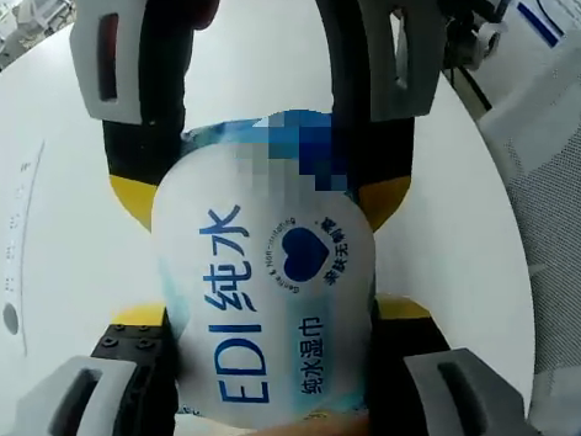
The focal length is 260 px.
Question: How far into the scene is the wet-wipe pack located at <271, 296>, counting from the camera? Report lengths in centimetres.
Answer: 7.4

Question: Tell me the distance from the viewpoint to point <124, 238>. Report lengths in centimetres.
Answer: 19.5

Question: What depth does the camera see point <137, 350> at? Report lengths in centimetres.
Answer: 6.1

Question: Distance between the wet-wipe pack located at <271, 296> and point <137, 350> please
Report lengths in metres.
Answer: 0.045

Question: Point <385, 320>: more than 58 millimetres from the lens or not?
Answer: Yes

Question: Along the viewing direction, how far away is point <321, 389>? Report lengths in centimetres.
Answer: 7.2

